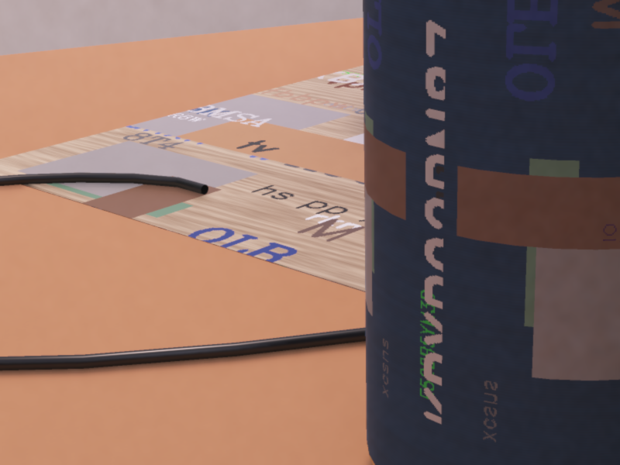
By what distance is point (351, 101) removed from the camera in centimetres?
56.2

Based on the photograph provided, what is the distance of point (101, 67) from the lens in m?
0.635

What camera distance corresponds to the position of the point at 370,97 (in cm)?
24.3

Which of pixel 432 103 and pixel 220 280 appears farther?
pixel 220 280

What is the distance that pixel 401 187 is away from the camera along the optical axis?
23.6 cm

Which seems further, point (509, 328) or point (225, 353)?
point (225, 353)

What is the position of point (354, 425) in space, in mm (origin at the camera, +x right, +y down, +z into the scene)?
(9, 41, 291)

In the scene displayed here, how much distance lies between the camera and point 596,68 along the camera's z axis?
8.33 inches

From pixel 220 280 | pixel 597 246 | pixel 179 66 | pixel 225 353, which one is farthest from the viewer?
pixel 179 66

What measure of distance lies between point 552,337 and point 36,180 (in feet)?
0.882

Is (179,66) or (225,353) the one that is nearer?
(225,353)

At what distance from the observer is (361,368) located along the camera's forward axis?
31.9 centimetres

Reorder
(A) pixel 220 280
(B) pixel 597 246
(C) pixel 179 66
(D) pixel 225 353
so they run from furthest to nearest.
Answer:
(C) pixel 179 66, (A) pixel 220 280, (D) pixel 225 353, (B) pixel 597 246

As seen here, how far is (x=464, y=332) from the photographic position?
0.233 meters

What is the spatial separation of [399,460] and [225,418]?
0.055 metres

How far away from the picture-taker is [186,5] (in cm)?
463.0

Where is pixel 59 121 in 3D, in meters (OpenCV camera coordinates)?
(-0.098, -0.043, 0.542)

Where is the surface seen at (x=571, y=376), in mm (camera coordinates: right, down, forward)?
(43, 24, 229)

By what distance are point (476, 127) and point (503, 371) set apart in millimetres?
42

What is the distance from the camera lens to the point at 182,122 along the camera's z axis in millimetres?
535

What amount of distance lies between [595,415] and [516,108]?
54 millimetres
